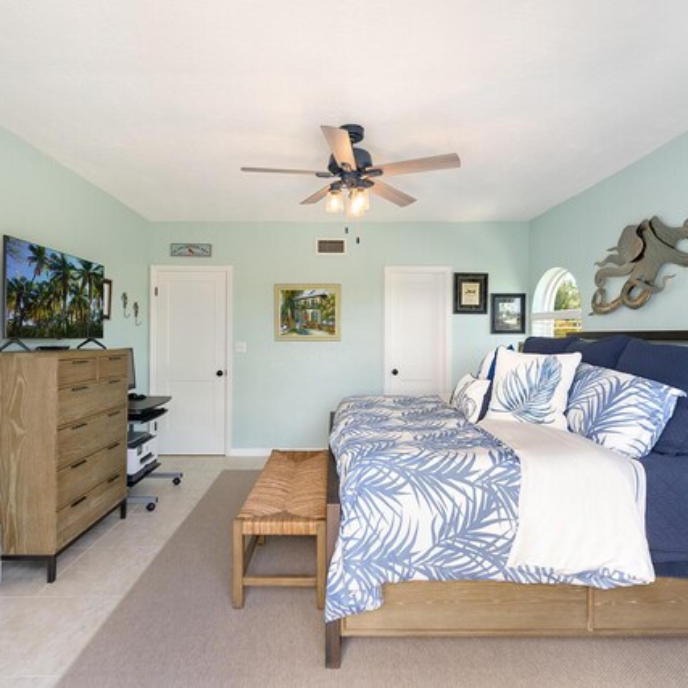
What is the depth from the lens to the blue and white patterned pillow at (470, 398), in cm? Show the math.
Opposite edges: (482, 378), (470, 422)
Physical size across the line of sight ≈ 30.0 cm
Apparent size = √((482 - 470)² + (422 - 378)²) = 46 px
Focal length ≈ 400 px
Depth = focal length · physical size / apparent size = 400 · 30.0 / 46 = 260.9 cm
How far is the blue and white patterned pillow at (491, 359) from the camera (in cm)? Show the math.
Opposite edges: (509, 344), (479, 378)
Physical size across the line of sight ≈ 32.9 cm
Apparent size = √((509 - 479)² + (378 - 344)²) = 45 px
Depth = focal length · physical size / apparent size = 400 · 32.9 / 45 = 292.4 cm
